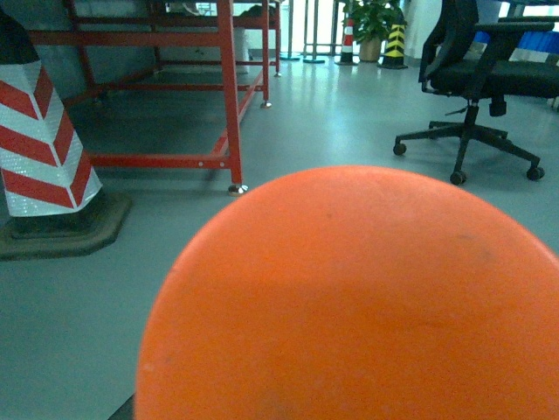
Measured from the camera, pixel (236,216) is eight centimetres away.
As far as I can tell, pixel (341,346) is six centimetres from the camera.
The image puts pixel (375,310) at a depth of seven centimetres.
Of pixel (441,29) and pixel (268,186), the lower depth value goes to pixel (268,186).
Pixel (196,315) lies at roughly seven centimetres from the camera.
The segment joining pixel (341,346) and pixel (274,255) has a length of two centimetres.
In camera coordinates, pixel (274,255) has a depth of seven centimetres.
